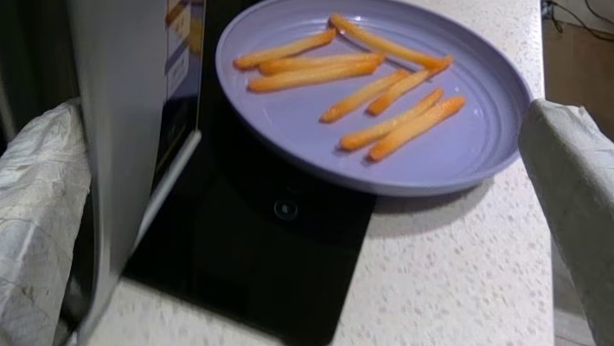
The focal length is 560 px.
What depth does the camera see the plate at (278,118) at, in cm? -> 34.0
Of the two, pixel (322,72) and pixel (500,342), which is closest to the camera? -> pixel (500,342)
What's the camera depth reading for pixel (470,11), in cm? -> 48.8
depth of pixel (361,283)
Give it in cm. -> 27.8
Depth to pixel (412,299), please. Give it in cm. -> 27.5
